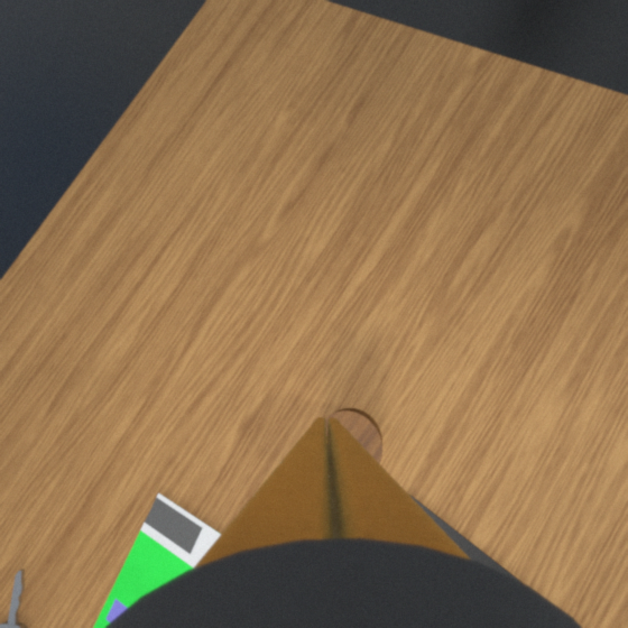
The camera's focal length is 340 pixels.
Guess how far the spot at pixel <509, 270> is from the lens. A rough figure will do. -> around 21 cm
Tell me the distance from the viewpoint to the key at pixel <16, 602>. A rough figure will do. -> around 22 cm
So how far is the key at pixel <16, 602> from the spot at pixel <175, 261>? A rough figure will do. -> around 25 cm
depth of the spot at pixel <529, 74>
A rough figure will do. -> around 23 cm
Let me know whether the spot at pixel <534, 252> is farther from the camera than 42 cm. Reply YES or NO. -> NO
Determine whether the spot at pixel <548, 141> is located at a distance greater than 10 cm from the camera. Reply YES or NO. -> YES
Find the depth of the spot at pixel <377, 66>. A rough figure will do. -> around 26 cm
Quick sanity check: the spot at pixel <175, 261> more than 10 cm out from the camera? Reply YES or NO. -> YES
